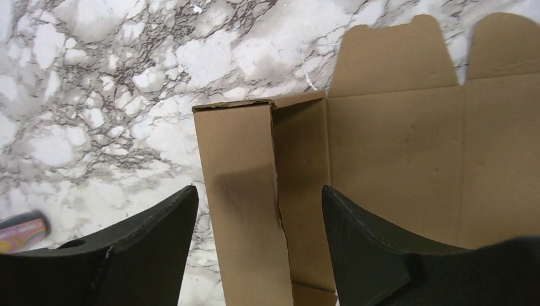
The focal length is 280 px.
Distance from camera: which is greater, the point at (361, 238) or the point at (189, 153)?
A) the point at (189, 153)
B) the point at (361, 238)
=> A
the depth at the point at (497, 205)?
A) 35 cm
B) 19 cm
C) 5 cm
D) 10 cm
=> B
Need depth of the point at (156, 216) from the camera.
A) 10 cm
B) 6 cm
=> A
